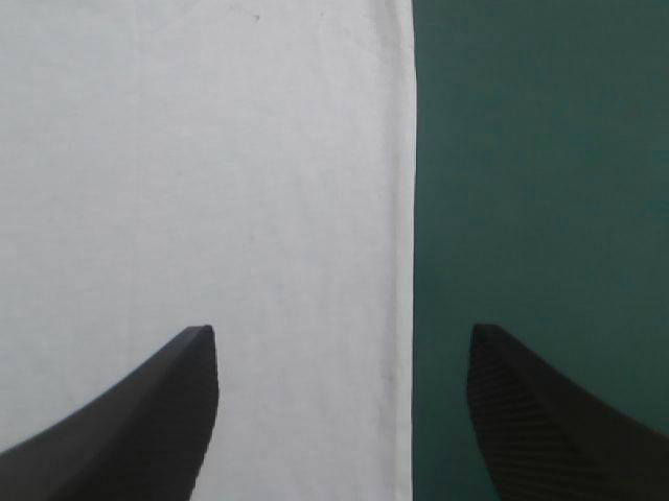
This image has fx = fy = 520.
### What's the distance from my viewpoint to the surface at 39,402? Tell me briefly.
About 30 cm from the camera.

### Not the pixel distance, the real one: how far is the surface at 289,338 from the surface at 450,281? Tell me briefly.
About 10 cm apart.

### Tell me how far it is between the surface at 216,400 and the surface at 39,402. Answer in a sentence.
I'd say 23 cm.

